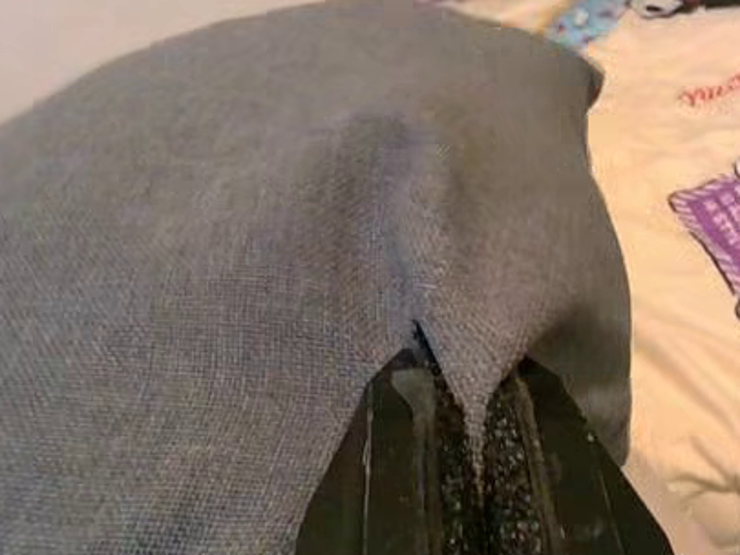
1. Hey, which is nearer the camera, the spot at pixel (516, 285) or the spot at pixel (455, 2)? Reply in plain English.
Of the spot at pixel (516, 285) and the spot at pixel (455, 2), the one in front from the camera's view is the spot at pixel (516, 285).
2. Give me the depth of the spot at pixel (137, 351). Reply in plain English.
The spot at pixel (137, 351) lies at roughly 11.5 cm from the camera.
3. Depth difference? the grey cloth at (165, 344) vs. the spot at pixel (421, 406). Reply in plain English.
The depth of the grey cloth at (165, 344) exceeds that of the spot at pixel (421, 406) by 2.8 cm.
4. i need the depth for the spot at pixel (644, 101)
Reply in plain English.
From the look of it, the spot at pixel (644, 101) is 78.0 cm from the camera.
